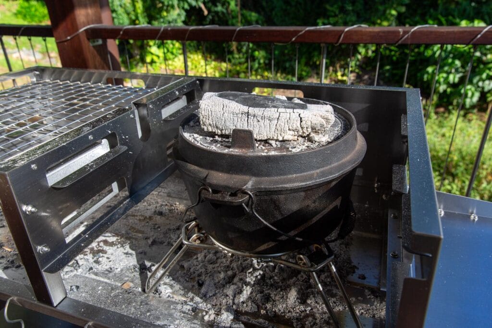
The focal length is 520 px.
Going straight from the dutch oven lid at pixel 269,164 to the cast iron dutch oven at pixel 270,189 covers 4 centimetres.
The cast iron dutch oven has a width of 23 centimetres.
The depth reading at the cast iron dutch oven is 70 centimetres.
